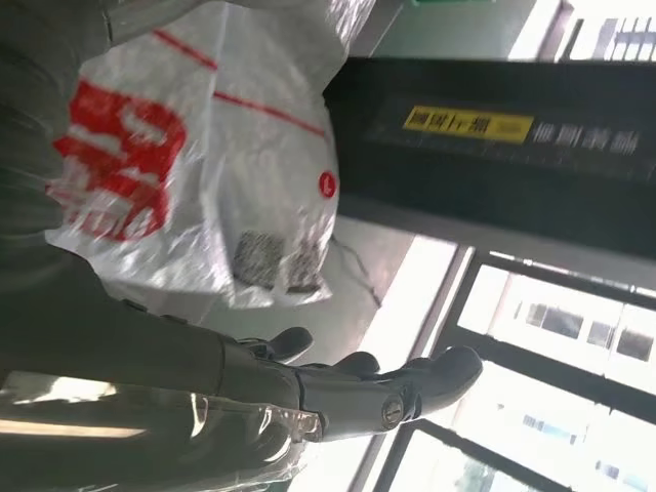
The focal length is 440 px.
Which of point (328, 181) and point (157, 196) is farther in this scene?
point (328, 181)

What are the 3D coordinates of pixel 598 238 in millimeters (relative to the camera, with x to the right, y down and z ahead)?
(146, -4, 226)

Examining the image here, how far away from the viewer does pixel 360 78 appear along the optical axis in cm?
36.4

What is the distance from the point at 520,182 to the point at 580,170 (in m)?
0.034

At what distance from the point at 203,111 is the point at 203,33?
0.035m

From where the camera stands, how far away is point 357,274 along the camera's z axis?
58.9 cm

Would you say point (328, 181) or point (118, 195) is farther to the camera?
point (328, 181)

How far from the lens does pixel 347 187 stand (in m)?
0.319

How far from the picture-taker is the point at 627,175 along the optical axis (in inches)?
9.17

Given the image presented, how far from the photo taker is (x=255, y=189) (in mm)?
263

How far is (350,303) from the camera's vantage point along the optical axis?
592 millimetres

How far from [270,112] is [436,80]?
0.142 m

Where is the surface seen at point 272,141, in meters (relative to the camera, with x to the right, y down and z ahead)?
(-0.032, -0.062, 0.266)

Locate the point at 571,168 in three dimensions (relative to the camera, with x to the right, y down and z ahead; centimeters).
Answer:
(14.4, -4.6, 25.0)

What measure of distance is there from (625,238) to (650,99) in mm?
97

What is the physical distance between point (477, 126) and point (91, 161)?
9.01 inches

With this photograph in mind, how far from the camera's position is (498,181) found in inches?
10.49

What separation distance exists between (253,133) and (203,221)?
2.56 inches

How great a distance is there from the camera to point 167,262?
0.229m

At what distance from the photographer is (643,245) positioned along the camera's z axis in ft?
0.701
